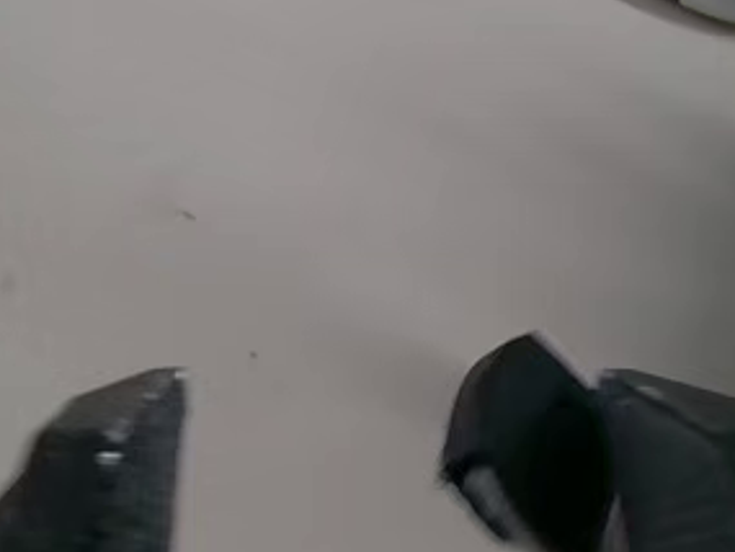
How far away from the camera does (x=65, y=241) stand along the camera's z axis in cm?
17.1

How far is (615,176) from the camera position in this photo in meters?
0.224

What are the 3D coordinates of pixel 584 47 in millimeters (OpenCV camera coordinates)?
(51, -54, 249)

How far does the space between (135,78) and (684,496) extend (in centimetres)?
14.7

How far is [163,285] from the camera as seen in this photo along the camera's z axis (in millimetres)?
172

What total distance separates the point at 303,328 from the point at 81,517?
10.5 centimetres

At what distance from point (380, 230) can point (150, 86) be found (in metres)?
0.054

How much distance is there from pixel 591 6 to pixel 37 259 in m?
0.158

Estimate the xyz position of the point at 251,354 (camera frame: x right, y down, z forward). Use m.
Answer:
(-0.020, 0.013, 0.169)

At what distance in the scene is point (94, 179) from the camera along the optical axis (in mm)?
181

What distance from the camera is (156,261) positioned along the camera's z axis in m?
0.174

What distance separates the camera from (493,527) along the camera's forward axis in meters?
0.091

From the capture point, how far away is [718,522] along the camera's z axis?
7.6 centimetres

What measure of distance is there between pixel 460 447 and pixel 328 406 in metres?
0.077

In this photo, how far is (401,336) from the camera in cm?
18.0

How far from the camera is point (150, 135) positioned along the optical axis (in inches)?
7.52

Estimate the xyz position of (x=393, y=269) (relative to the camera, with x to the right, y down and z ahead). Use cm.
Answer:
(0.4, -0.1, 18.9)

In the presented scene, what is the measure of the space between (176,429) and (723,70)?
197 millimetres
